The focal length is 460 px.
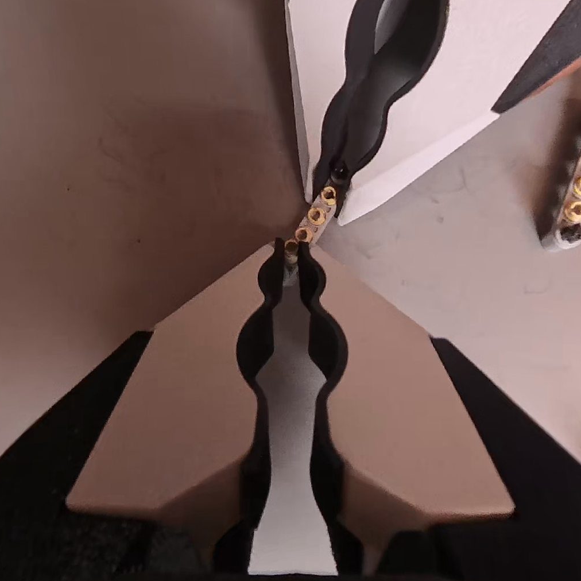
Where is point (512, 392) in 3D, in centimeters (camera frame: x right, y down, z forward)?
(7.4, 3.4, 15.3)

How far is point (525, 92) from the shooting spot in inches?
4.14

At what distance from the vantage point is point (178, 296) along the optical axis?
0.183 metres

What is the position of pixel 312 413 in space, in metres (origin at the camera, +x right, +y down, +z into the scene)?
(0.008, 0.045, 0.169)

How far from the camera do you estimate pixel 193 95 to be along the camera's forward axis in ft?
0.599

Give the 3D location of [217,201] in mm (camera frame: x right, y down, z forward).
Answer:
(-28, -35, 180)

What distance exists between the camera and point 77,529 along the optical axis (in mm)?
62

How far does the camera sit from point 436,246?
16.0cm

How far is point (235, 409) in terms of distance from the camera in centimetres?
7.9

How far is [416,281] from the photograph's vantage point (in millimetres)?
162

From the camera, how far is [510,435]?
7.4cm

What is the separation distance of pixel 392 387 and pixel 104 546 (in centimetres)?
5.1

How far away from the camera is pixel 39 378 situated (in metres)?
0.197
